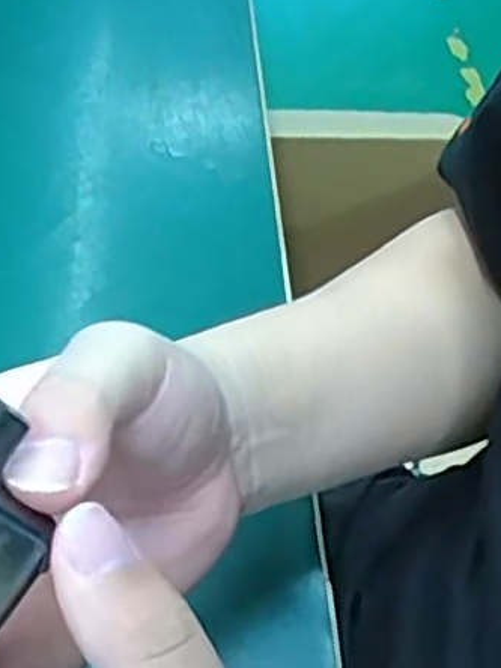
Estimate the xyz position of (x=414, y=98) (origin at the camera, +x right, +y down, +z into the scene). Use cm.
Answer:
(32.9, -47.3, 177.8)

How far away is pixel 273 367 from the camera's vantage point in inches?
12.44

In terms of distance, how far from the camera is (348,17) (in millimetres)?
1900

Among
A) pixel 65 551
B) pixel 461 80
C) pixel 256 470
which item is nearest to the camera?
pixel 65 551

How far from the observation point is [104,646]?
18.0 cm

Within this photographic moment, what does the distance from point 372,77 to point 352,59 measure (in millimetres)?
58

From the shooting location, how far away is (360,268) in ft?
1.331

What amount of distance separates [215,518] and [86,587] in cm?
10.3

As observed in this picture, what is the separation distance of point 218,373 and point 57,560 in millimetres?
118

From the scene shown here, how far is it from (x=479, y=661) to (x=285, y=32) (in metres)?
1.634

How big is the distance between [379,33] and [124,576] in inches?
72.71

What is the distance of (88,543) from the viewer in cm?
18.4

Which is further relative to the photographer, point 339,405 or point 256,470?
point 339,405

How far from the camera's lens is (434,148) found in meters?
1.154

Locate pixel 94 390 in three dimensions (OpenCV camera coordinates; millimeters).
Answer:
(-37, 13, 212)

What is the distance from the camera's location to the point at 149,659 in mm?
177

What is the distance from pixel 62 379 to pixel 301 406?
0.412ft

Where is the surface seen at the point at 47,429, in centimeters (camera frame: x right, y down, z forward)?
(-4.5, 2.1, 20.2)

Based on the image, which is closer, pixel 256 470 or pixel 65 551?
pixel 65 551

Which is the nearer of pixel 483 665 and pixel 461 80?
pixel 483 665

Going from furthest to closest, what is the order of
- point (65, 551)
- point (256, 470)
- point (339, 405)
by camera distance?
1. point (339, 405)
2. point (256, 470)
3. point (65, 551)

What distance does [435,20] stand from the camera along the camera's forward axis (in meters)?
1.913

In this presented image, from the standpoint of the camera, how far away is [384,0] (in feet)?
6.415
